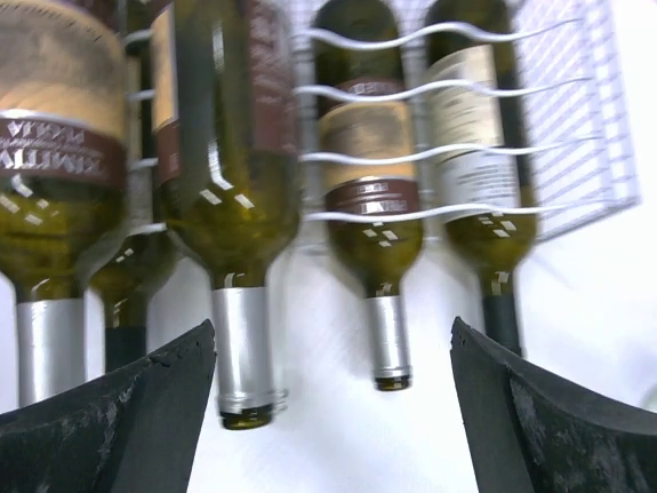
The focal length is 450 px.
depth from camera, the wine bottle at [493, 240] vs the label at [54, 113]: farther
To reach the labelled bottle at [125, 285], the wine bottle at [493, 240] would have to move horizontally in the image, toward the left.
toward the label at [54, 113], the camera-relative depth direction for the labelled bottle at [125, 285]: closer
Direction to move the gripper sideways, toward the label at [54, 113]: left.
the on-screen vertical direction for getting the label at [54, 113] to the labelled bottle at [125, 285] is down
